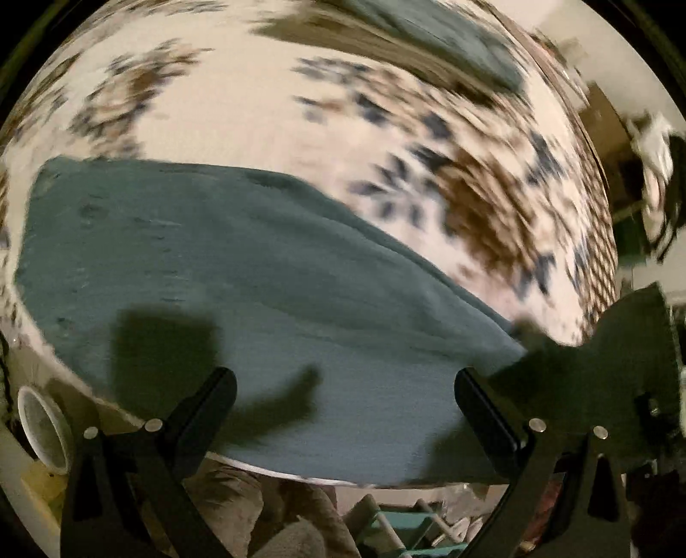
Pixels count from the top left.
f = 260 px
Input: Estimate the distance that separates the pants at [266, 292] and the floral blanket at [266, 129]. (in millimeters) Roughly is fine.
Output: 146
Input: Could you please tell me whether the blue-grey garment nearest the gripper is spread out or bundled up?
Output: It is mostly spread out flat, with one end lifted on the right.
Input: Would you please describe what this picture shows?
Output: A gripper is over a blue-grey garment laid out on a cream blanket with brown and blue flowers, with more folded fabric at the top and various items around the edges.
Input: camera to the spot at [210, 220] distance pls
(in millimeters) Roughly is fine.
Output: 182
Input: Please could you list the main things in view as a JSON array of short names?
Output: ["blue-grey garment", "cream floral blanket", "folded fabric", "black gripper fingers", "white round container", "brown box"]
